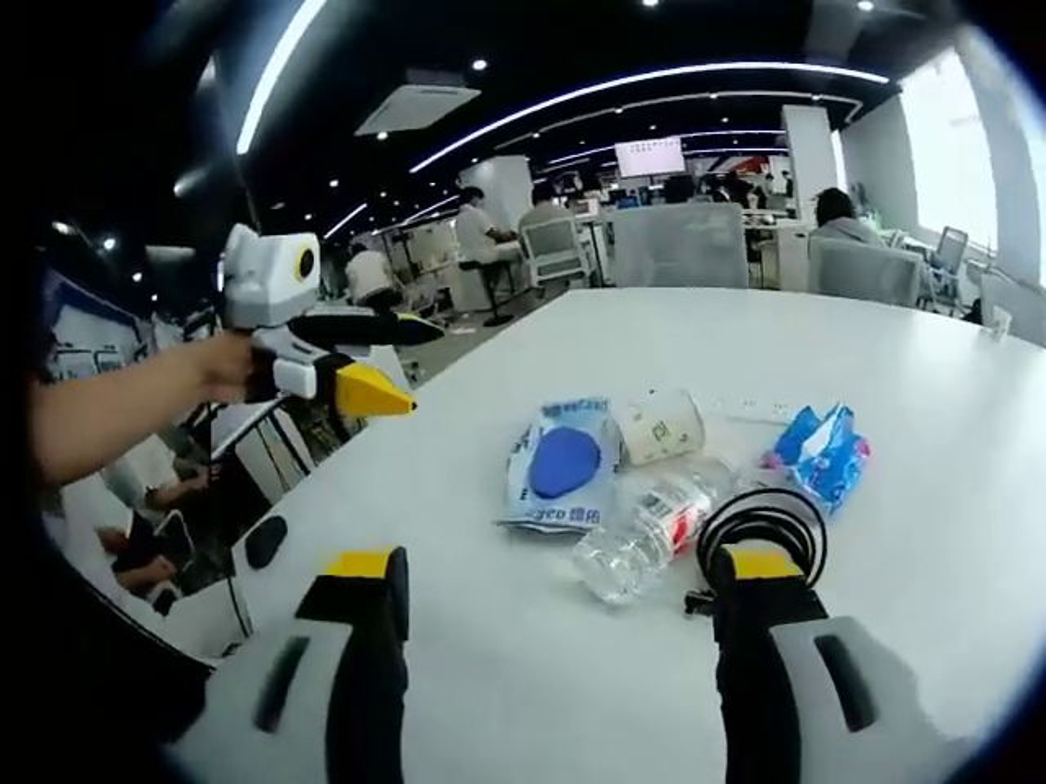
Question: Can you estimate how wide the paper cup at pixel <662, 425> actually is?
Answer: approximately 3.4 inches

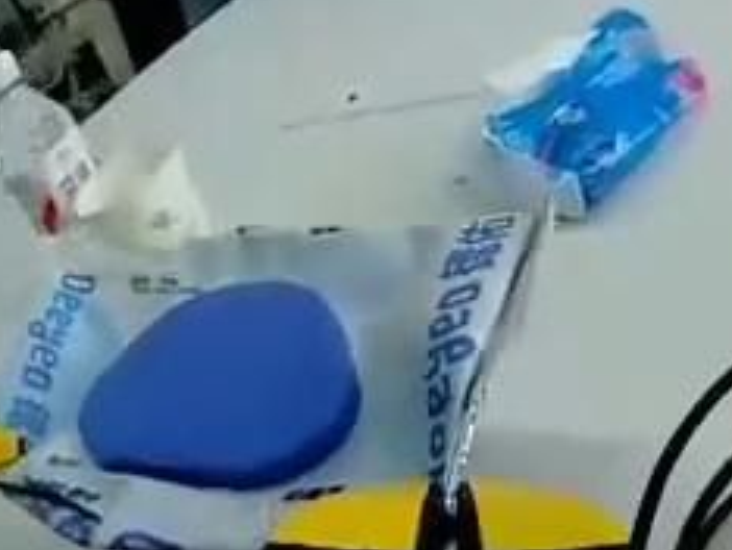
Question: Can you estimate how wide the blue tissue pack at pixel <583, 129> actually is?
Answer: approximately 2.7 inches

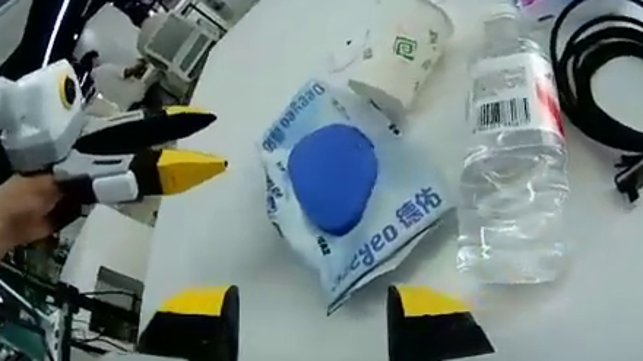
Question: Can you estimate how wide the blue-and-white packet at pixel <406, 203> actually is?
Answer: approximately 5.0 inches

